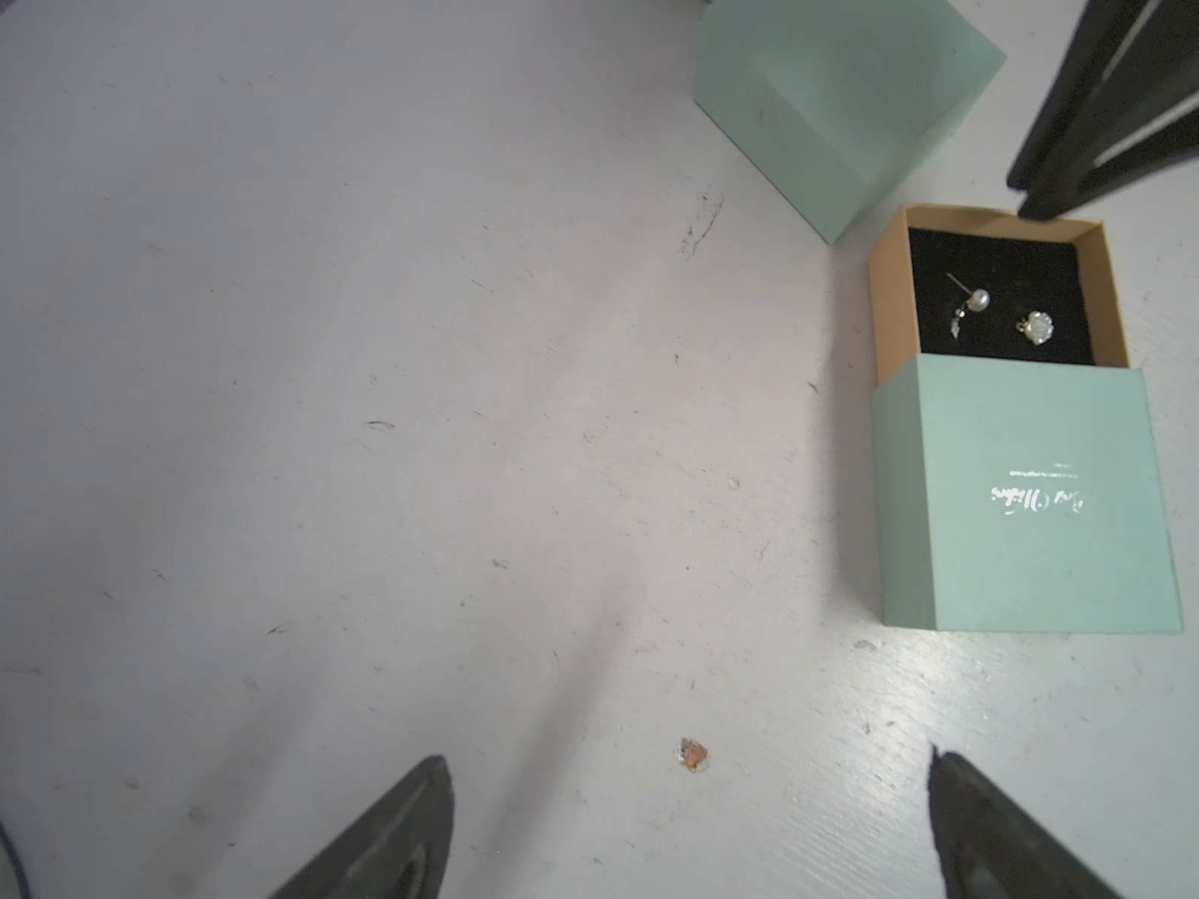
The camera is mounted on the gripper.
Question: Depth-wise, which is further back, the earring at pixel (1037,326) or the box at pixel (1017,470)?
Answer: the earring

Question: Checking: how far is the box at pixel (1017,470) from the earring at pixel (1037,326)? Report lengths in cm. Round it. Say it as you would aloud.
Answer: seven centimetres

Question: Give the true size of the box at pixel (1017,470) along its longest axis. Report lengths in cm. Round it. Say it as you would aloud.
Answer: fifteen centimetres

